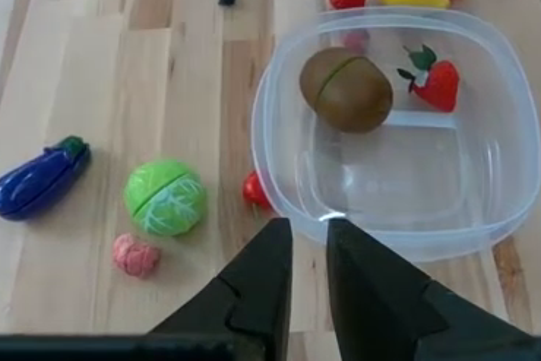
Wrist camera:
check: width of the brown kiwi seen at [347, 91] < 4 in?

Yes.

Guess how far the brown kiwi seen at [347, 91] is from the lens. Answer in inches.

12 in.

How far off is the red strawberry seen at [433, 79] from whoever took this picture? Answer in inches.

13 in.

